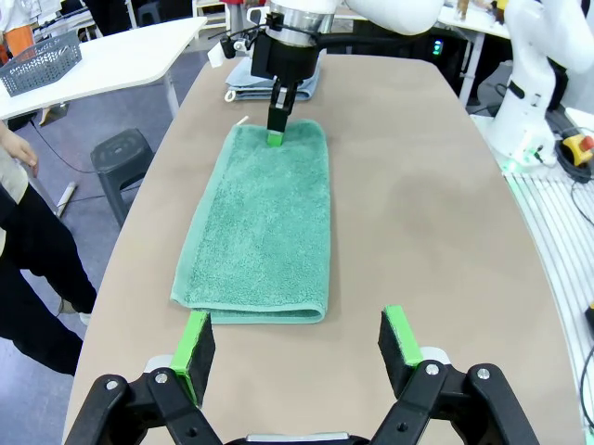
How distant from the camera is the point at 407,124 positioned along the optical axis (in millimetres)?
580

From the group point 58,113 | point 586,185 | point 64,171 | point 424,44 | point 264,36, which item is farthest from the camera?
point 58,113

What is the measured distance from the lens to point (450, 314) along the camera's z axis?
35.0 centimetres

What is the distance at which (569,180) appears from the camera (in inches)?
27.20

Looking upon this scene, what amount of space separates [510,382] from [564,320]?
31.0cm

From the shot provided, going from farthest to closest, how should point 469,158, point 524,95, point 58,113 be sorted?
point 58,113 > point 524,95 > point 469,158

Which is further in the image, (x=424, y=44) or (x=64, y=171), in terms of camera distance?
(x=64, y=171)

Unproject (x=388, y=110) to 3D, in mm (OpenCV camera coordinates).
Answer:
(179, -229, 610)

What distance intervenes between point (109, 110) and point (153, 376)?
9.671 ft

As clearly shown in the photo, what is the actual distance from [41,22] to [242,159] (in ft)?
12.13

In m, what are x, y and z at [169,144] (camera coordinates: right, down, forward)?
(-0.227, -0.152, 0.563)

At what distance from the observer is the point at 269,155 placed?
52.0 cm

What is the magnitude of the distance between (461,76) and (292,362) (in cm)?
246.2

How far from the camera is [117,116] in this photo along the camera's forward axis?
2326mm

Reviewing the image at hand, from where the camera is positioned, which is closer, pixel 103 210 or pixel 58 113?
pixel 103 210

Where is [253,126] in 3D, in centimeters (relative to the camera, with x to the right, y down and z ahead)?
(-7.3, -17.8, 56.7)

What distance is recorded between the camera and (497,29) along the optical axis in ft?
4.63

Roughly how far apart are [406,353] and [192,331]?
78 millimetres

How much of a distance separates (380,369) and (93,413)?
0.973 ft

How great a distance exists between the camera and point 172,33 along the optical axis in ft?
3.39

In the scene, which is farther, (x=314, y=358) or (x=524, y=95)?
(x=524, y=95)

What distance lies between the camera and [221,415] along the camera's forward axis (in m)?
0.29

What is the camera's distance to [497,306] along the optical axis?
1.150ft
